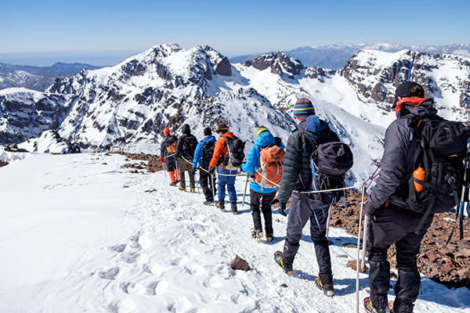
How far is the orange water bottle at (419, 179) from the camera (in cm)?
347.9
